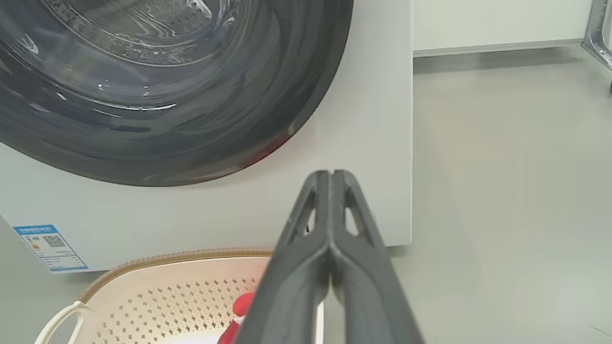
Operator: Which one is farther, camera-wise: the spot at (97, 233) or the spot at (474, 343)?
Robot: The spot at (97, 233).
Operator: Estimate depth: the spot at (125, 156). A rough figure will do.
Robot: 47 cm.
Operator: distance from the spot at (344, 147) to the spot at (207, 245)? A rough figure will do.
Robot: 26 cm.
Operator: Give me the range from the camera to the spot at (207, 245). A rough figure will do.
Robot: 60 cm.
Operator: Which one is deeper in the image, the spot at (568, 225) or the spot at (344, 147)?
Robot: The spot at (568, 225).
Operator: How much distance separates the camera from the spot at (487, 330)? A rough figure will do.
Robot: 51 cm.
